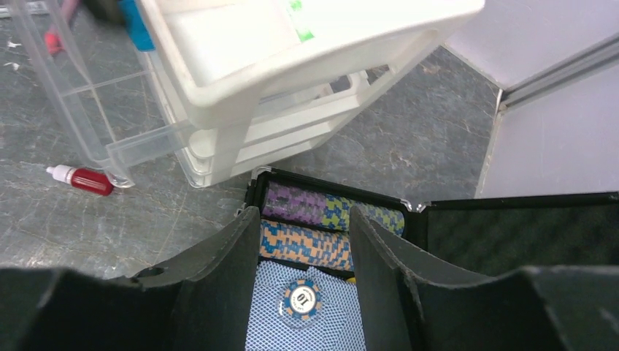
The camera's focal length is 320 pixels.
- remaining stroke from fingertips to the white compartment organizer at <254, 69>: 4.9 centimeters
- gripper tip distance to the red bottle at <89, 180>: 27.2 centimeters
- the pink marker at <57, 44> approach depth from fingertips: 24.8 centimeters
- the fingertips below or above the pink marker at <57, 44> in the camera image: below
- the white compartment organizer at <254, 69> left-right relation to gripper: left
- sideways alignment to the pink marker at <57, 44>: 27.4 centimeters to the left
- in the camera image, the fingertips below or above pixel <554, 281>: above
